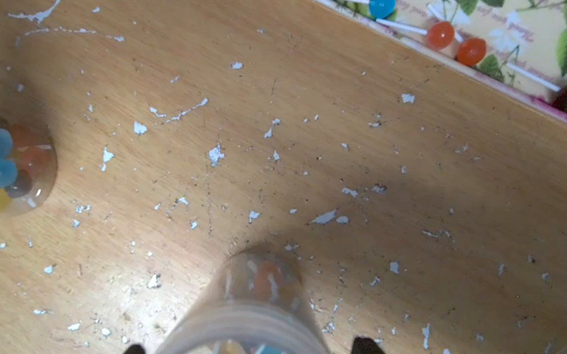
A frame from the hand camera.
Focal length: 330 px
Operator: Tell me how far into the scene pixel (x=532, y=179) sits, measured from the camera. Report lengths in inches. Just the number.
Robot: 7.9
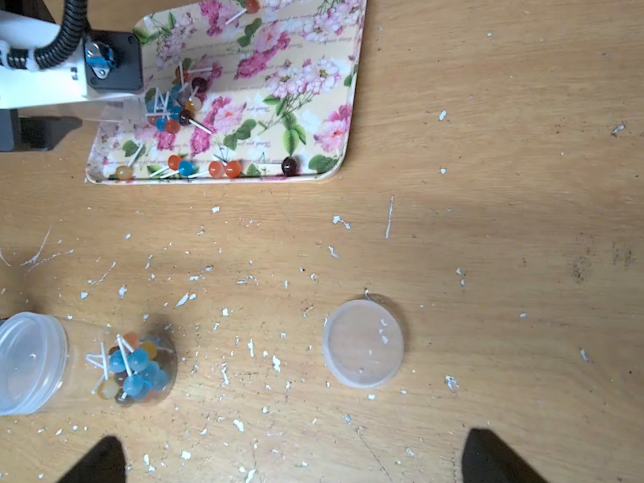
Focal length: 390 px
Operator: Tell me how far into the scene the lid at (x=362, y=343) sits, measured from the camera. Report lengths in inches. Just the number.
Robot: 10.7
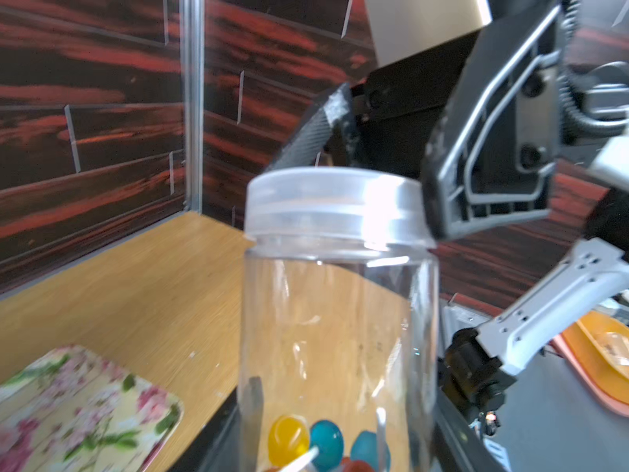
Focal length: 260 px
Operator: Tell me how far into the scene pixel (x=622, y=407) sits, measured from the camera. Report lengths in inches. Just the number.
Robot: 19.7
